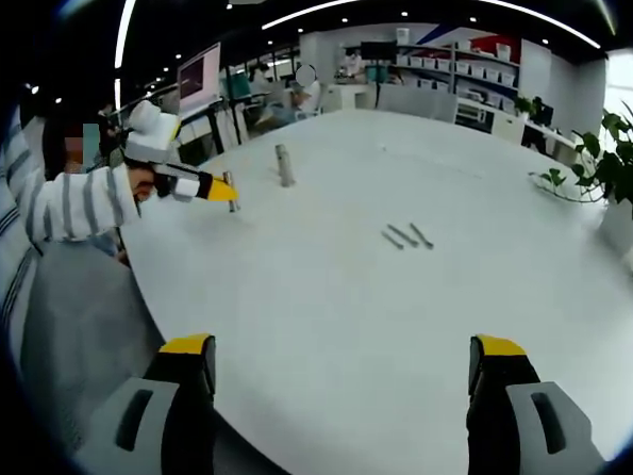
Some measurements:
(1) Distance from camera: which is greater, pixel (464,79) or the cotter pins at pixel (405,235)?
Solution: pixel (464,79)
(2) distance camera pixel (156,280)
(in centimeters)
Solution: 26.5 centimeters
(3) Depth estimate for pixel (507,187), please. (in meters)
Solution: 0.349 meters
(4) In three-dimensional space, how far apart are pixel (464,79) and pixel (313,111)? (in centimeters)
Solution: 355.2 centimeters
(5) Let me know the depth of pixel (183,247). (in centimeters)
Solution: 31.3 centimeters
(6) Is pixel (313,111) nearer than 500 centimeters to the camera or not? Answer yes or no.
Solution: yes
